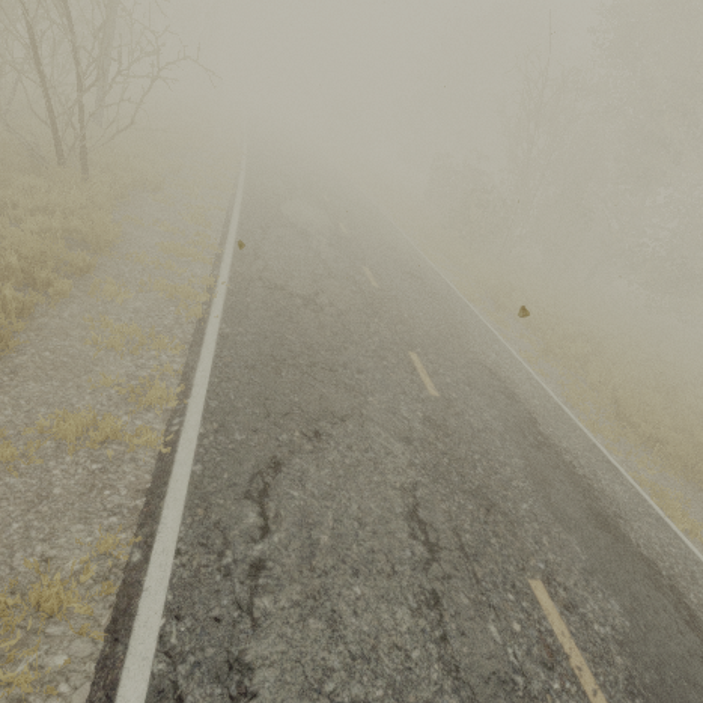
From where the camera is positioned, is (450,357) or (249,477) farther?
(450,357)

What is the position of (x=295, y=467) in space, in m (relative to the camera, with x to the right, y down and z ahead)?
(-0.59, 1.26, 5.41)

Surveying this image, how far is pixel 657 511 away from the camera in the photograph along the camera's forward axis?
7.46 metres

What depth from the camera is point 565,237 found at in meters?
24.2

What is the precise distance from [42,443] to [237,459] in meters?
1.76

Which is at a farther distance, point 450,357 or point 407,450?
point 450,357

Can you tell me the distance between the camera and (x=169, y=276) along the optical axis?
9.16 m

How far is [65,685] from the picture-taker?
323cm

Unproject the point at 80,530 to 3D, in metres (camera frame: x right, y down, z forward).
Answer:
(-2.19, 1.46, 4.20)

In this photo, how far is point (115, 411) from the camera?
18.3 feet

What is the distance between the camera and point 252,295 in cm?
921

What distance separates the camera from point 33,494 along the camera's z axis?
4.37 m

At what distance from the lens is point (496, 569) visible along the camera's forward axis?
16.3ft

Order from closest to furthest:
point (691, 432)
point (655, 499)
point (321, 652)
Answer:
point (321, 652) < point (655, 499) < point (691, 432)

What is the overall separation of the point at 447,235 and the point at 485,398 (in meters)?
17.0

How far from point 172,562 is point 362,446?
2633 mm

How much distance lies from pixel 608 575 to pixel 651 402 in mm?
8456

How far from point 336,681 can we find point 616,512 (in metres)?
5.20

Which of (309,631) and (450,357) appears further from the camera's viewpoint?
(450,357)

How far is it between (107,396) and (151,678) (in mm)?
3275

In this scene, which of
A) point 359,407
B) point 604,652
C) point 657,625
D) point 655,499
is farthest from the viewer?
point 655,499

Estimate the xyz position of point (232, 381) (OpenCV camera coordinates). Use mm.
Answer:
(-1535, 383, 6529)

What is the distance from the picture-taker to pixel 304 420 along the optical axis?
6.22m
